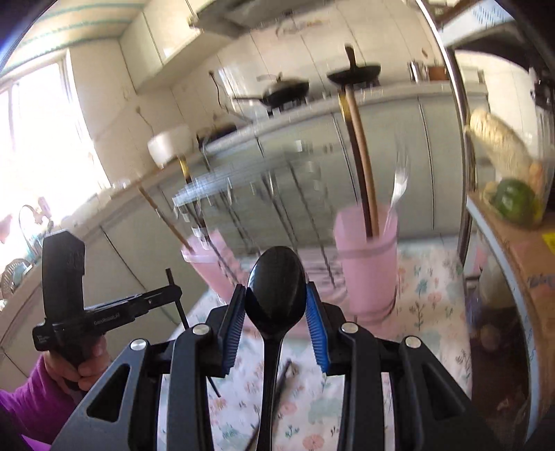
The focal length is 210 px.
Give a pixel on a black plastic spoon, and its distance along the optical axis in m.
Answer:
[275,280], 0.116 m

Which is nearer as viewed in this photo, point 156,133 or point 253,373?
point 253,373

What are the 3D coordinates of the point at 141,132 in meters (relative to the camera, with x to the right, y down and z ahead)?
(-1.052, -0.806, 1.275)

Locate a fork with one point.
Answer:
[398, 187]

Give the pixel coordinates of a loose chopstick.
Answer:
(282, 381)

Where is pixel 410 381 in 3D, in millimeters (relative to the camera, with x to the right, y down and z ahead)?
(43, 47, 46)

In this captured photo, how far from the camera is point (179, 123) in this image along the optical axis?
1.61 m

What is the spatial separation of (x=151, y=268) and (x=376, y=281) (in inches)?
36.08

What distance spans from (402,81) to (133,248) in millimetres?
1750

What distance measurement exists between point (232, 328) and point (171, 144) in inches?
54.66

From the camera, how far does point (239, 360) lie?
0.28 metres

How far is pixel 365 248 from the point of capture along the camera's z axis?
16.3cm

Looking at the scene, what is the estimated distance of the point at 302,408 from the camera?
0.631 ft

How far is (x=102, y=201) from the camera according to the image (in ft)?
3.43

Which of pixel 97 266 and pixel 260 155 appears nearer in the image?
pixel 97 266

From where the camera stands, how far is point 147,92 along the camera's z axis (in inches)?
50.13

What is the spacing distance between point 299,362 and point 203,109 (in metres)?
1.91

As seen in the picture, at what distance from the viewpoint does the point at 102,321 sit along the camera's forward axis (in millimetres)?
126

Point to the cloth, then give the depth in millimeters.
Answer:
(426, 294), 248 millimeters

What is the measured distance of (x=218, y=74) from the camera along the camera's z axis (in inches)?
51.34

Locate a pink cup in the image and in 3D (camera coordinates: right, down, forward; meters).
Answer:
[368, 257], at (0.077, 0.018, 0.167)

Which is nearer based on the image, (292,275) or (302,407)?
(292,275)
